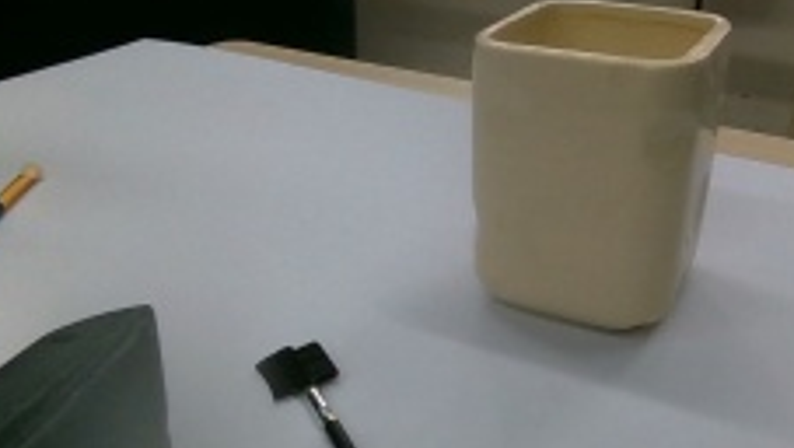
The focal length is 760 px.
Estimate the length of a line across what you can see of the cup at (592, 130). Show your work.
Physical size: about 13.2 cm
Endpoints: (572, 320), (606, 4)
Apparent size = sqrt((606 - 572)^2 + (320 - 4)^2) = 318 px
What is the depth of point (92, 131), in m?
0.503
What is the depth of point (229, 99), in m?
0.554
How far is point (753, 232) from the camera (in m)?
0.374
